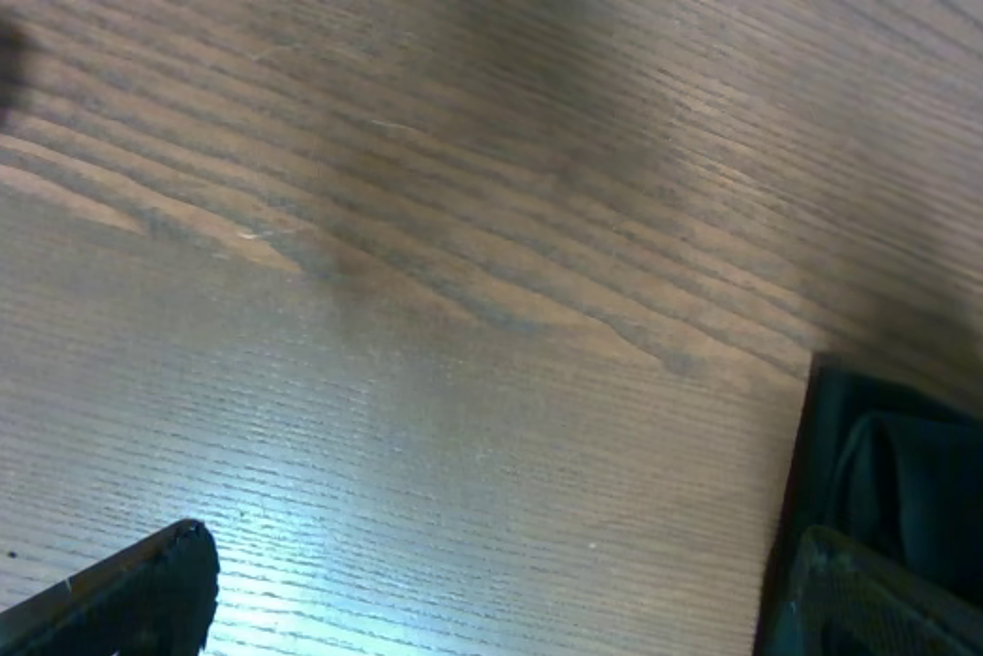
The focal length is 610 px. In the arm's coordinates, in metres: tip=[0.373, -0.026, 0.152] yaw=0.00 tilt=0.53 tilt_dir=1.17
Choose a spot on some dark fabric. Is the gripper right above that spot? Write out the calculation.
Dark fabric: at (953, 489)
Spot straight below the gripper: (406, 430)
Offset right in the image ~ 0.224 m
Offset up in the image ~ -0.023 m
Image right, in the arm's axes = (cos(yaw), sin(yaw)) = (cos(0.00), sin(0.00)) = (1.000, 0.000)
Image up, in the arm's axes = (-sin(yaw), cos(yaw)) = (0.000, 1.000)
Move = offset right * image right + offset up * image up = 0.224 * (1.000, 0.000) + (-0.023) * (0.000, 1.000) = (0.224, -0.023) m
New position = tip + move = (0.373, -0.026) + (0.224, -0.023) = (0.597, -0.049) m
Distance to move = sqrt(0.224**2 + (-0.023)**2) = 0.225 m
Lined up (within 0.02 m)? 0.225 >= 0.02, so no
